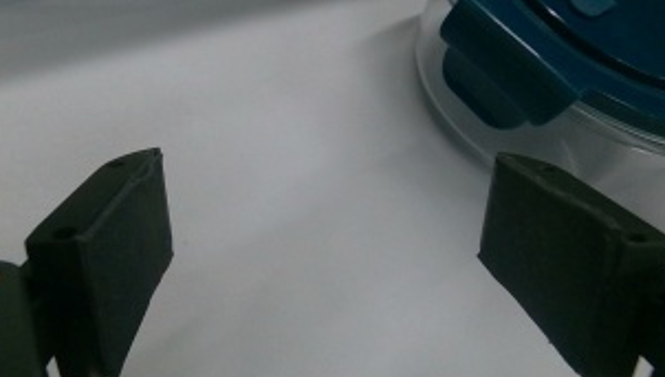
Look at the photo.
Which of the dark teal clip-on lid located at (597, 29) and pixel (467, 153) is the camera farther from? Pixel (467, 153).
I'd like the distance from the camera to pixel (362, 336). ~6 in.
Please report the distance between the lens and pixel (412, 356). ~6 in.
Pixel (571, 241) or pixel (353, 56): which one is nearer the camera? Pixel (571, 241).
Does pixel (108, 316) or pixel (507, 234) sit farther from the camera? Pixel (507, 234).
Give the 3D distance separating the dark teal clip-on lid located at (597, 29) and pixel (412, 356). ~5 in.
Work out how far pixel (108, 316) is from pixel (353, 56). ~7 in.
